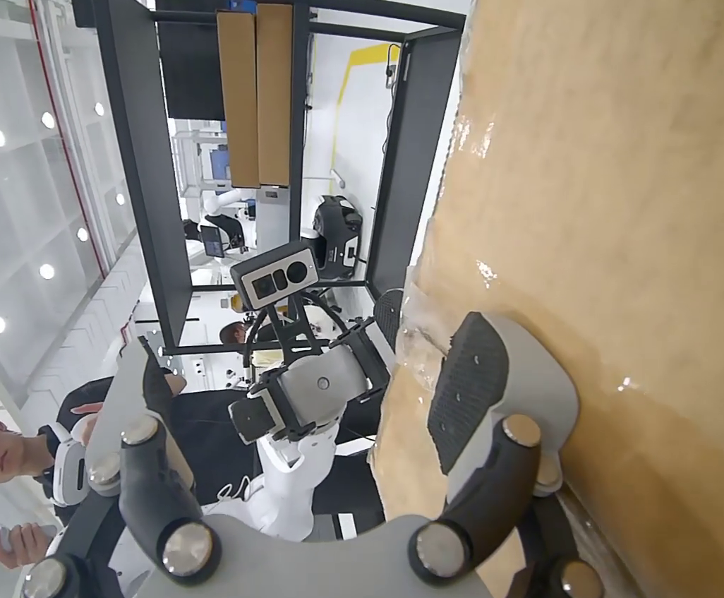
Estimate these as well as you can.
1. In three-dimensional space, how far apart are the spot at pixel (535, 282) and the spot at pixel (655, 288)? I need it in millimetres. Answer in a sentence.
The segment joining the spot at pixel (535, 282) and the spot at pixel (655, 288) has a length of 27 millimetres.
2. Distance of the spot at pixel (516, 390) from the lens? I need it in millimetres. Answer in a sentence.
The depth of the spot at pixel (516, 390) is 78 millimetres.
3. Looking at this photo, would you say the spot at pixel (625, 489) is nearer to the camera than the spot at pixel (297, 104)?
Yes
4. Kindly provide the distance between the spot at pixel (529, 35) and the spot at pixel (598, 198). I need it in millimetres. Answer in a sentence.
The Euclidean distance from the spot at pixel (529, 35) to the spot at pixel (598, 198) measures 45 millimetres.
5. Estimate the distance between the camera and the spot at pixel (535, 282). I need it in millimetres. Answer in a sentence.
From the lens, the spot at pixel (535, 282) is about 94 millimetres away.
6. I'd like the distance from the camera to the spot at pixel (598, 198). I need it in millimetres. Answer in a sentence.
The spot at pixel (598, 198) lies at roughly 77 millimetres from the camera.
